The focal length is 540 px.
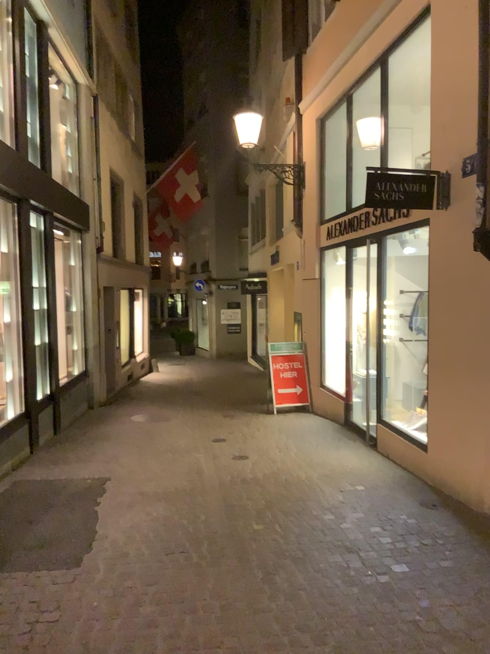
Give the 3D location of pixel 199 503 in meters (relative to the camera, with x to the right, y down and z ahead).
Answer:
(-0.38, 1.55, 4.59)

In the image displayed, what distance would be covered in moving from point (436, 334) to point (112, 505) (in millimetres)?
3133

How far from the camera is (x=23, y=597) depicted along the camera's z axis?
10.0ft

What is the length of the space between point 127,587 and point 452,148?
402cm

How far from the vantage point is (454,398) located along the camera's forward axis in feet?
15.1

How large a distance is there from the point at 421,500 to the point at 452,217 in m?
2.39

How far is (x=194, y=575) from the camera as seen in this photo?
3.33m

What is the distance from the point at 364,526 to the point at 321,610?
120 cm

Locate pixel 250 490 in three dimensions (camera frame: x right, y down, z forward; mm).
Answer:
(55, 1540, 4902)

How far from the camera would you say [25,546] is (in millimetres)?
3732

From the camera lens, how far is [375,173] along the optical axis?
451 cm

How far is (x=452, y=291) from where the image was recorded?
461cm

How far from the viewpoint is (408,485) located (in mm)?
4949

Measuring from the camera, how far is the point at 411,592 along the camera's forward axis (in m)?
3.04

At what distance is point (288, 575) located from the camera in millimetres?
3293

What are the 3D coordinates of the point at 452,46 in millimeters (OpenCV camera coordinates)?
(1669, -2197, 4359)
